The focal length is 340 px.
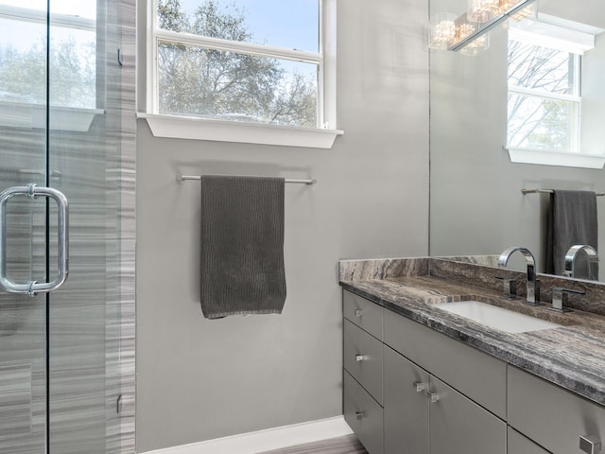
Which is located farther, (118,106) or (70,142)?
(118,106)

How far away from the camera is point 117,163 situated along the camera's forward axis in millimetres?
1408

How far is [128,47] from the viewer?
1.44 metres

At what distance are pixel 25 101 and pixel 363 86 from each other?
1455 mm

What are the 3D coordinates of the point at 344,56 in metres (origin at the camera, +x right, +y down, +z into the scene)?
(0.22, -0.88, 1.77)

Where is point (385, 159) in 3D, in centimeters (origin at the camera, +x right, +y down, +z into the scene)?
(45, -37, 185)

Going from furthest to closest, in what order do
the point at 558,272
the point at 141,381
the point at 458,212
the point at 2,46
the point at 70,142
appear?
the point at 458,212 > the point at 141,381 > the point at 558,272 > the point at 70,142 > the point at 2,46

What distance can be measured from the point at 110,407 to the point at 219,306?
555 millimetres

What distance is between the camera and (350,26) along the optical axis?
177 centimetres

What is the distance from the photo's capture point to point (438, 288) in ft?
5.07

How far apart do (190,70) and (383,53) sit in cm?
100

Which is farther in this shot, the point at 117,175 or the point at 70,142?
the point at 117,175

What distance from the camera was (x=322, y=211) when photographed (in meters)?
1.75

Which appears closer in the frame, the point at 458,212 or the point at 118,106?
the point at 118,106

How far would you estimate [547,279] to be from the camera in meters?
1.27

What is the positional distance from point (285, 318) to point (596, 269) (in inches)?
49.0

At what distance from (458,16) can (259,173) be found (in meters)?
1.25

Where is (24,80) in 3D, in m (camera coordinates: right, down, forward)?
(-0.69, -0.36, 0.85)

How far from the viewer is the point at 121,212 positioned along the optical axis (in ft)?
4.71

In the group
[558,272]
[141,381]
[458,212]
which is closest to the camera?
[558,272]

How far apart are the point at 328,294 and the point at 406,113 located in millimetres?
1073

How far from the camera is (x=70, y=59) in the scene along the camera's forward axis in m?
1.05

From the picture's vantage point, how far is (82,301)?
43.1 inches
